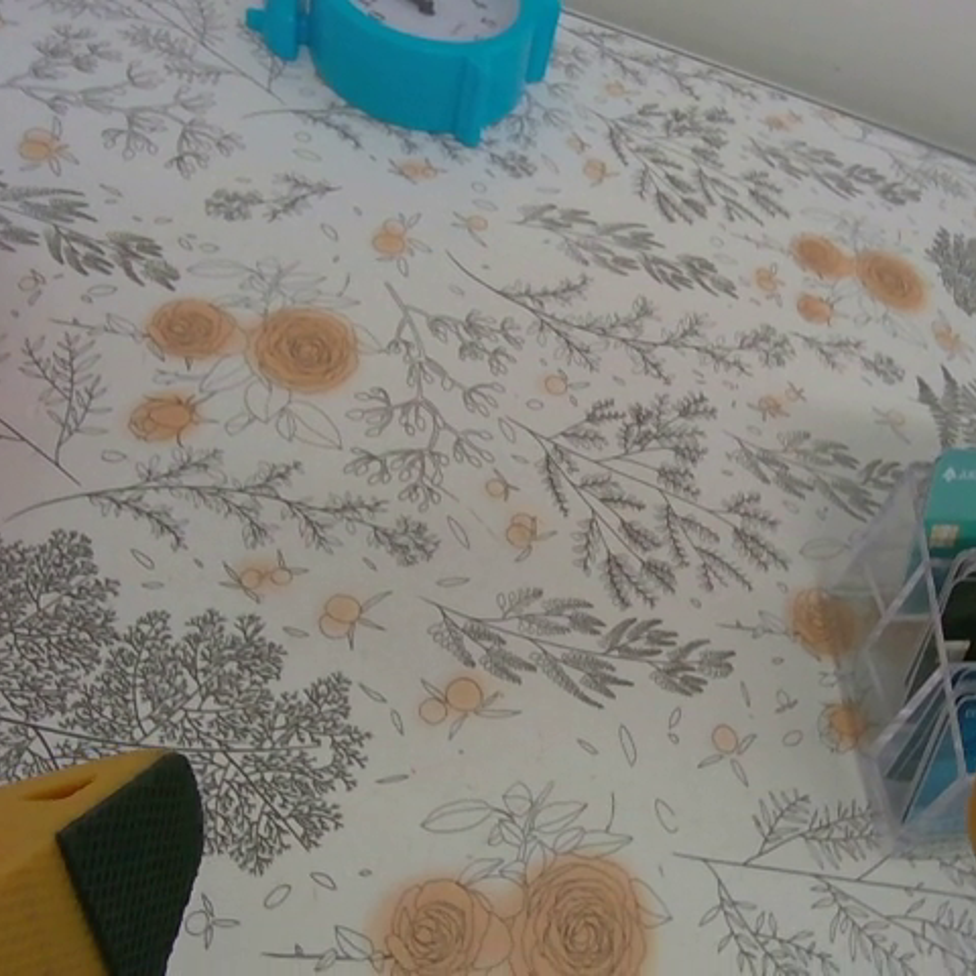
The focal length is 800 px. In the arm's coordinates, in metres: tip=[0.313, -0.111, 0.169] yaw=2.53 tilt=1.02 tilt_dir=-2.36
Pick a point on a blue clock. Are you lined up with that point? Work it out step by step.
Blue clock: pixel (421, 49)
Going straight down, the gripper lands at: (427, 897)
Offset right in the image ~ -0.037 m
Offset up in the image ~ 0.322 m
Image right, in the arm's axes = (cos(yaw), sin(yaw)) = (cos(2.53), sin(2.53)) = (-0.819, 0.574)
Image up, in the arm's axes = (-sin(yaw), cos(yaw)) = (-0.574, -0.819)
Move = offset right * image right + offset up * image up = -0.037 * (-0.819, 0.574) + 0.322 * (-0.574, -0.819) = (-0.155, -0.285) m
Goal = tip + move = (0.313, -0.111) + (-0.155, -0.285) = (0.158, -0.396) m
Distance to move = sqrt((-0.155)**2 + (-0.285)**2) = 0.324 m
Lined up (within 0.02 m)? 0.324 >= 0.02, so no
